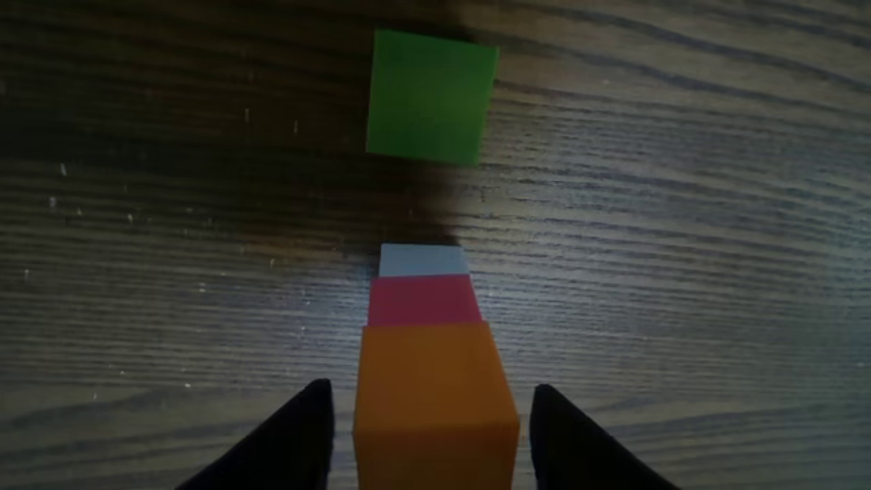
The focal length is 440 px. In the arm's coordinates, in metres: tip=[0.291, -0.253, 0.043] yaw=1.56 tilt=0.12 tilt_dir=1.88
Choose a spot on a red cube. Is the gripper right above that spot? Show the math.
Red cube: at (423, 300)
Going straight down, the gripper lands at: (413, 286)
Offset right in the image: about 0.000 m
Offset up in the image: about 0.018 m, ignoring height (the point only appears below the landing spot because of the viewpoint)
Image right, in the arm's axes = (cos(yaw), sin(yaw)) = (cos(1.56), sin(1.56)) = (0.011, 1.000)
Image up, in the arm's axes = (-sin(yaw), cos(yaw)) = (-1.000, 0.011)
Move = offset right * image right + offset up * image up = 0.000 * (0.011, 1.000) + 0.018 * (-1.000, 0.011) = (-0.018, 0.000) m
Target = tip + move = (0.291, -0.253) + (-0.018, 0.000) = (0.273, -0.253) m
Length of the move = sqrt((-0.018)^2 + 0.000^2) = 0.018 m
Lined up (within 0.02 m)? 0.018 < 0.02, so yes
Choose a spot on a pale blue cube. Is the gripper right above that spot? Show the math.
Pale blue cube: at (423, 262)
Going straight down, the gripper lands at: (413, 286)
Offset right in the image: about 0.002 m
Offset up in the image: about 0.014 m
Image right, in the arm's axes = (cos(yaw), sin(yaw)) = (cos(1.56), sin(1.56)) = (0.011, 1.000)
Image up, in the arm's axes = (-sin(yaw), cos(yaw)) = (-1.000, 0.011)
Move = offset right * image right + offset up * image up = 0.002 * (0.011, 1.000) + 0.014 * (-1.000, 0.011) = (-0.014, 0.002) m
Target = tip + move = (0.291, -0.253) + (-0.014, 0.002) = (0.277, -0.251) m
Length of the move = sqrt((-0.014)^2 + 0.002^2) = 0.014 m
Lined up (within 0.02 m)? 0.014 < 0.02, so yes
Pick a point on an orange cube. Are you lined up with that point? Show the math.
Orange cube: at (436, 407)
Going straight down, the gripper lands at: (413, 286)
Offset right in the image: about -0.001 m
Offset up in the image: about 0.018 m, ignoring height (the point only appears below the landing spot because of the viewpoint)
Image right, in the arm's axes = (cos(yaw), sin(yaw)) = (cos(1.56), sin(1.56)) = (0.011, 1.000)
Image up, in the arm's axes = (-sin(yaw), cos(yaw)) = (-1.000, 0.011)
Move = offset right * image right + offset up * image up = -0.001 * (0.011, 1.000) + 0.018 * (-1.000, 0.011) = (-0.018, -0.001) m
Target = tip + move = (0.291, -0.253) + (-0.018, -0.001) = (0.273, -0.254) m
Length of the move = sqrt((-0.018)^2 + (-0.001)^2) = 0.018 m
Lined up (within 0.02 m)? 0.018 < 0.02, so yes
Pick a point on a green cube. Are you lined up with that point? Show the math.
Green cube: at (432, 97)
Going straight down, the gripper lands at: (413, 286)
Offset right in the image: about 0.001 m
Offset up in the image: about 0.063 m
Image right, in the arm's axes = (cos(yaw), sin(yaw)) = (cos(1.56), sin(1.56)) = (0.011, 1.000)
Image up, in the arm's axes = (-sin(yaw), cos(yaw)) = (-1.000, 0.011)
Move = offset right * image right + offset up * image up = 0.001 * (0.011, 1.000) + 0.063 * (-1.000, 0.011) = (-0.063, 0.002) m
Target = tip + move = (0.291, -0.253) + (-0.063, 0.002) = (0.228, -0.251) m
Length of the move = sqrt((-0.063)^2 + 0.002^2) = 0.063 m
Lined up (within 0.02 m)? 0.063 >= 0.02, so no
